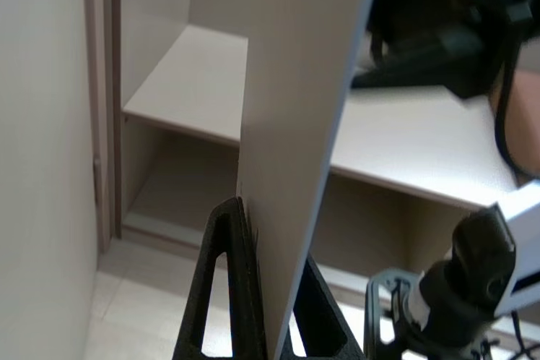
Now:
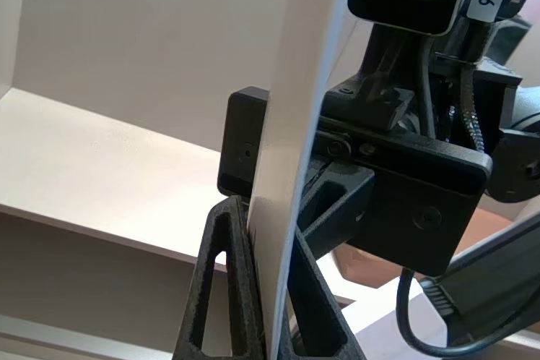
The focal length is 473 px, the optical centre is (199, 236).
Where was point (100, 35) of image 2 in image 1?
out of view
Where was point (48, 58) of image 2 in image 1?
out of view
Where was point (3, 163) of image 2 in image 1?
[185, 91]
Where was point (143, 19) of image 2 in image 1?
out of view
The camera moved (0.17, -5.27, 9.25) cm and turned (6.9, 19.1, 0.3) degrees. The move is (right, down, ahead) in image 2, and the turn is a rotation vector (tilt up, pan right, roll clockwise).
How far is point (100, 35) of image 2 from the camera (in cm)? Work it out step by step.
Same point in image 1: out of view, so can't triangulate
Depth ~ 102.3 cm
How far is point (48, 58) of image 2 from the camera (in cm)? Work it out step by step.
Same point in image 1: out of view, so can't triangulate
Depth ~ 105.0 cm
